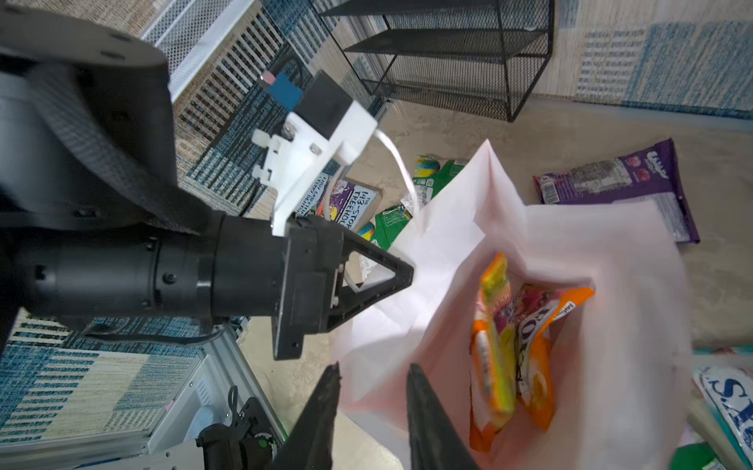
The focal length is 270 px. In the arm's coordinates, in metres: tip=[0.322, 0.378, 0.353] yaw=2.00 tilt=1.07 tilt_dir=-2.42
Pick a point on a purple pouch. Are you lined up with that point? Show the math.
Purple pouch: pixel (639, 177)
Spot straight below the gripper: (487, 392)
Offset right in the picture ~ 0.239 m
Offset up in the picture ~ 0.225 m
Picture right, in the arm's axes = (cos(yaw), sin(yaw)) = (cos(2.00), sin(2.00)) = (-0.416, 0.909)
Picture up, in the arm's axes = (-sin(yaw), cos(yaw)) = (-0.909, -0.416)
Move = offset right * picture right + offset up * picture up = 0.239 * (-0.416, 0.909) + 0.225 * (-0.909, -0.416) = (-0.304, 0.124) m
Goal = tip + move = (0.322, 0.378) + (-0.304, 0.124) = (0.018, 0.502) m
Length of the move = sqrt((-0.304)**2 + 0.124**2) = 0.328 m
Lined up (within 0.02 m)? 0.328 >= 0.02, so no
